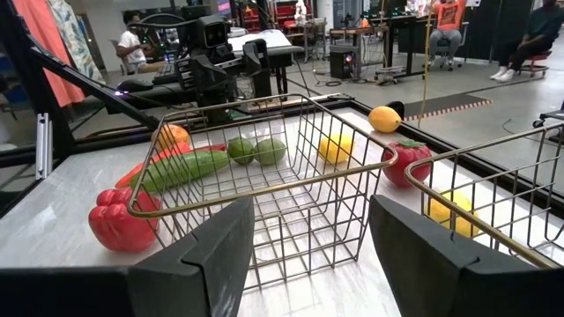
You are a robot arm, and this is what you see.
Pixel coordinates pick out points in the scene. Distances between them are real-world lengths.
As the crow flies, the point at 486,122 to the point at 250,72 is 3041 mm.
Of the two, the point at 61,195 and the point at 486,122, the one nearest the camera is the point at 61,195.
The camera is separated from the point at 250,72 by 550 mm.
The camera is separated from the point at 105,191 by 323 mm.
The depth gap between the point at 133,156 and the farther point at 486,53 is 4122 mm.
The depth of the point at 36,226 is 408 mm.
